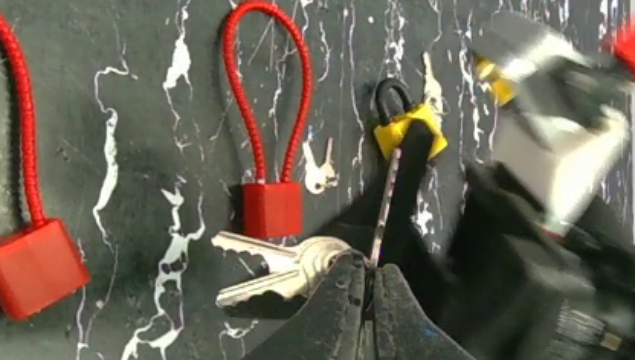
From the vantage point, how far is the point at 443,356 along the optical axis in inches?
3.44

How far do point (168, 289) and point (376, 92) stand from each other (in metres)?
0.202

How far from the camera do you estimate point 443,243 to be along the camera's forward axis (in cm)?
52.1

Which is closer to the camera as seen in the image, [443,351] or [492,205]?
[443,351]

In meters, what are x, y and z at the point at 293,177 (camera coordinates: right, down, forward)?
(-0.013, -0.001, 0.409)

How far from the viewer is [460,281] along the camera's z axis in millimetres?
254

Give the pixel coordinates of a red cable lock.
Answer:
(272,209)

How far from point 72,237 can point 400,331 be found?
0.244 meters

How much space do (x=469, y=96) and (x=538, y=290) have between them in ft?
1.292

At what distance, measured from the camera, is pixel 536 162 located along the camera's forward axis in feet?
0.762

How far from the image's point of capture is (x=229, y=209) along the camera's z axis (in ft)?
1.223

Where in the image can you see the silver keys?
[316, 258]

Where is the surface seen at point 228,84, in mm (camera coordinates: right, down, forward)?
(-49, -53, 376)

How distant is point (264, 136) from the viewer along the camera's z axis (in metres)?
0.393

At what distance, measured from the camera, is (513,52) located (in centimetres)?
21.9

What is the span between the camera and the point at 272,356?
0.089 metres

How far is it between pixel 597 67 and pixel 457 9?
1.180 ft

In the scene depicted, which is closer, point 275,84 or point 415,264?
point 415,264

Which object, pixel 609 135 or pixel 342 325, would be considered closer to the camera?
pixel 342 325
